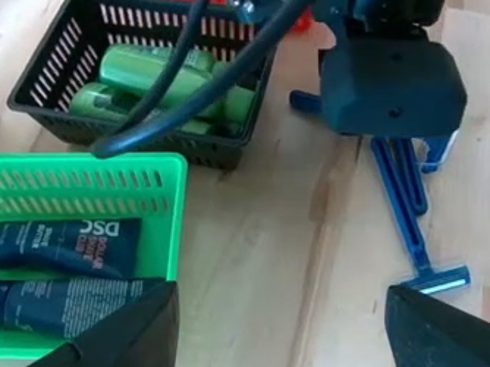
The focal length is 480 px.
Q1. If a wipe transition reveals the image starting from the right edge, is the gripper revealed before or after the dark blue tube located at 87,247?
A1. before

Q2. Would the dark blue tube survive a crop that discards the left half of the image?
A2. no

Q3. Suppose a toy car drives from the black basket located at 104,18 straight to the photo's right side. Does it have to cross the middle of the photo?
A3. yes

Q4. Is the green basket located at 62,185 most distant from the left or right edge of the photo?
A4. right

